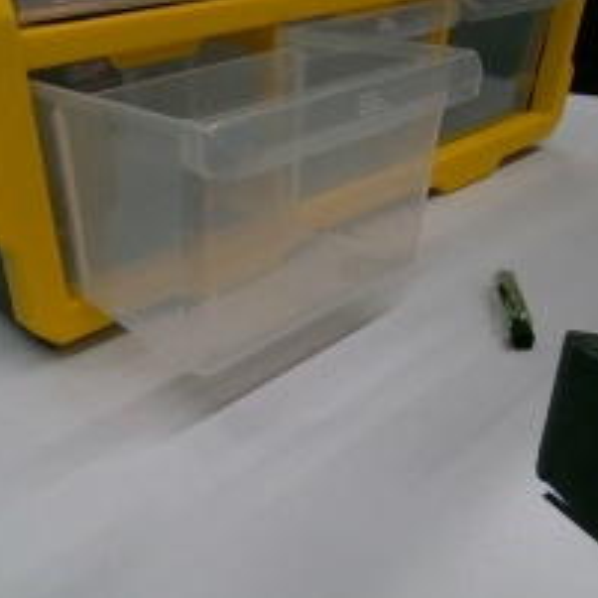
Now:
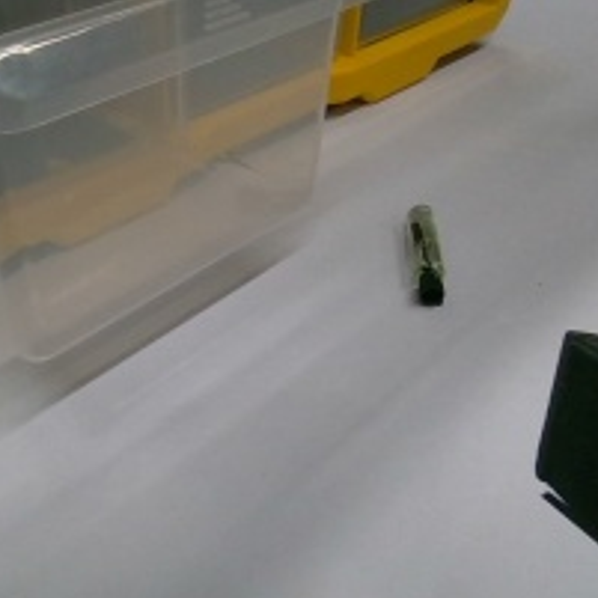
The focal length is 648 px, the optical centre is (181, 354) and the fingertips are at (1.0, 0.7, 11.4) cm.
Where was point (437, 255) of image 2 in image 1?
[524, 308]
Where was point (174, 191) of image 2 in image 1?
[285, 259]
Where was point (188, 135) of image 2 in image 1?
[300, 212]
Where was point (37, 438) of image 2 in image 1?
[193, 444]
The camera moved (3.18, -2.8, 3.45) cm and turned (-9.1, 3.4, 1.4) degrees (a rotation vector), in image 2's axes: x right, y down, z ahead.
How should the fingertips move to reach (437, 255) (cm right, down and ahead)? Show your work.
In image 1: (524, 308)
Lens distortion: small
Corrected for the turn = (524, 308) rotated by (9.1, -3.4, -1.4) degrees = (481, 197)
Shift in y = 197 - 255 = -58 px
Pixels from centre = 197 - 354 = -157 px
Depth = (focal length * move down - pixels from centre * move ahead) / shift = (648 * (-2.8) - (-157) * 3.45) / (-58) = (-1814.4 - (-541.65)) / (-58) = -1272.75 / (-58) = 21.9 cm
Right of the camera = (x - centre x) * depth / focal length = (437 - 181) * 21.9 / 648 = 8.7 cm
Down from the camera = (y - centre y) * depth / focal length = (255 - 354) * 21.9 / 648 = -3.3 cm
From the fingertips = (right, down, depth) - fingertips = (8.7, -3.3, 21.9) - (1.0, 0.7, 11.4) = (7.7, -4.0, 10.5) cm
Between the fingers? no
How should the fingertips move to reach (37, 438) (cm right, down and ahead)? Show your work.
In image 1: (193, 444)
Lens distortion: small
Corrected for the turn = (193, 444) rotated by (9.1, -3.4, -1.4) degrees = (155, 341)
Shift in x = 155 - 37 = 118 px
Pixels from centre = 155 - 181 = -26 px
Depth = (focal length * move right - pixels from centre * move ahead) / shift = (648 * 3.18 - (-26) * 3.45) / 118 = (2060.64 - (-89.7)) / 118 = 2150.34 / 118 = 18.2 cm
Right of the camera = (x - centre x) * depth / focal length = (37 - 181) * 18.2 / 648 = -4.0 cm
Down from the camera = (y - centre y) * depth / focal length = (438 - 354) * 18.2 / 648 = 2.4 cm
From the fingertips = (right, down, depth) - fingertips = (-4.0, 2.4, 18.2) - (1.0, 0.7, 11.4) = (-5.0, 1.7, 6.8) cm
Between the fingers? no
